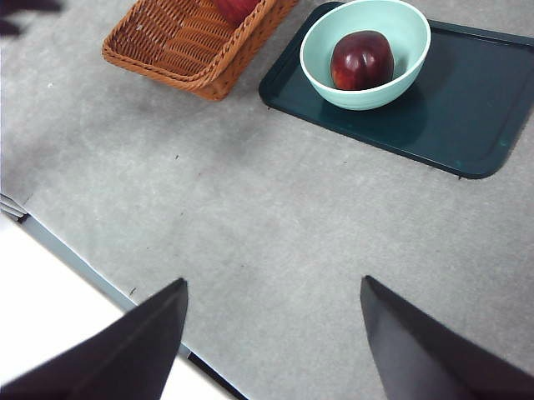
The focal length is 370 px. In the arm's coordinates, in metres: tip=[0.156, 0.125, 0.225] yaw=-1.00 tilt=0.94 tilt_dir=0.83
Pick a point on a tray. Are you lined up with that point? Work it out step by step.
Tray: pixel (466, 108)
Where the gripper would land if lowered vertically: (361, 363)
Offset right in the image ≈ 0.124 m
Offset up in the image ≈ 0.217 m
Image right, in the arm's axes = (cos(yaw), sin(yaw)) = (cos(-1.00), sin(-1.00)) = (0.540, -0.841)
Image up, in the arm's axes = (-sin(yaw), cos(yaw)) = (0.841, 0.540)
Move = offset right · image right + offset up · image up = 0.124 · (0.540, -0.841) + 0.217 · (0.841, 0.540) = (0.249, 0.013) m
Goal = tip + move = (0.156, 0.125) + (0.249, 0.013) = (0.405, 0.138) m
Distance to move = √(0.249² + 0.013²) = 0.249 m
Lined up (within 0.02 m)? 0.249 ≥ 0.02, so no
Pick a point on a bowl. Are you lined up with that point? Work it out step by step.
Bowl: pixel (401, 83)
Where the gripper would land if lowered vertically: (361, 363)
Offset right in the image ≈ 0.068 m
Offset up in the image ≈ 0.219 m
Image right, in the arm's axes = (cos(yaw), sin(yaw)) = (cos(-1.00), sin(-1.00)) = (0.540, -0.841)
Image up, in the arm's axes = (-sin(yaw), cos(yaw)) = (0.841, 0.540)
Move = offset right · image right + offset up · image up = 0.068 · (0.540, -0.841) + 0.219 · (0.841, 0.540) = (0.221, 0.061) m
Goal = tip + move = (0.156, 0.125) + (0.221, 0.061) = (0.377, 0.186) m
Distance to move = √(0.221² + 0.061²) = 0.229 m
Lined up (within 0.02 m)? 0.229 ≥ 0.02, so no
